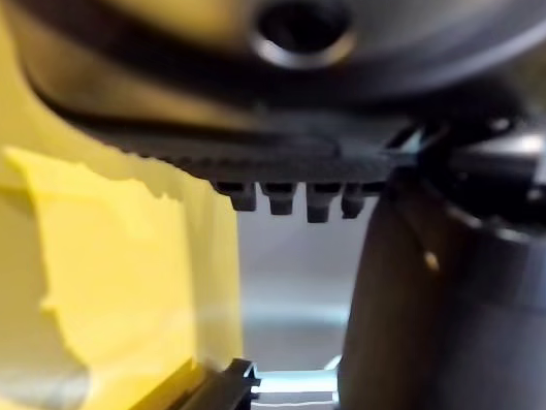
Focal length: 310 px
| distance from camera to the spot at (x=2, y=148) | 11.7 centimeters |
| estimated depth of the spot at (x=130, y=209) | 19.4 centimeters |
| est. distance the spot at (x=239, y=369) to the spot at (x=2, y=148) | 21.9 centimeters |
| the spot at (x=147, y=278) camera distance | 20.4 centimeters |
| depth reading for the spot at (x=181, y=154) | 6.5 centimeters |
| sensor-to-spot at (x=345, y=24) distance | 4.2 centimeters |
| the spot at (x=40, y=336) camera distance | 12.2 centimeters |
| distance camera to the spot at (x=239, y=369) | 25.4 centimeters |
